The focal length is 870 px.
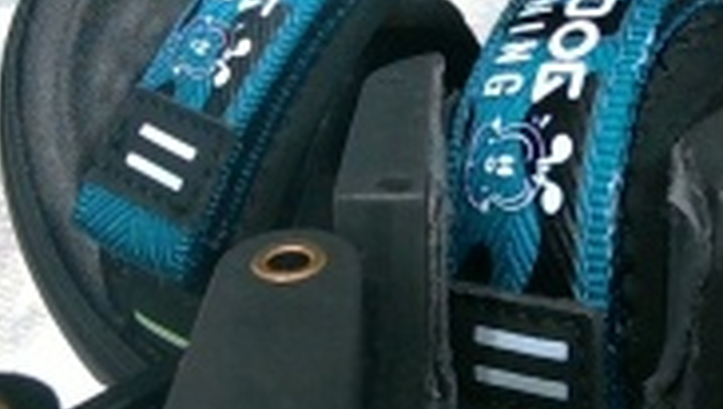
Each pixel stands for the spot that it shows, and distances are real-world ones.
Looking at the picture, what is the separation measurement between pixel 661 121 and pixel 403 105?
0.093 ft

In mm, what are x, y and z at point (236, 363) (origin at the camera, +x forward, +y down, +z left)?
(67, 12, 9)

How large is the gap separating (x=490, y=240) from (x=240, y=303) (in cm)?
2.8

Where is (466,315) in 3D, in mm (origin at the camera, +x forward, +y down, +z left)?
(88, 11, -11)

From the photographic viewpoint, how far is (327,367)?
2.58 inches

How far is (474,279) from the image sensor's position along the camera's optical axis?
0.089 m

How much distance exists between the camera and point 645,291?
86 mm

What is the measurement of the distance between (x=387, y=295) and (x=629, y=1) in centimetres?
4.0

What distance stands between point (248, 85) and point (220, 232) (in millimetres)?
17

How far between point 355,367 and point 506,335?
0.025 metres

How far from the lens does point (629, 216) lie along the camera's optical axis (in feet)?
0.279

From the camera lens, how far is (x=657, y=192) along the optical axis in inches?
3.39

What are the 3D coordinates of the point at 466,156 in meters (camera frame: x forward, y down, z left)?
(0.090, -0.005, -0.011)

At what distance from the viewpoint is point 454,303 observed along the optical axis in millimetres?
88

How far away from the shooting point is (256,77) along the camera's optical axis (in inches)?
3.87

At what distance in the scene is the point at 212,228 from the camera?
10.1cm

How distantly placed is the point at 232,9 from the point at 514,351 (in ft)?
0.164

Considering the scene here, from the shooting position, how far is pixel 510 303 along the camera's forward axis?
85 millimetres
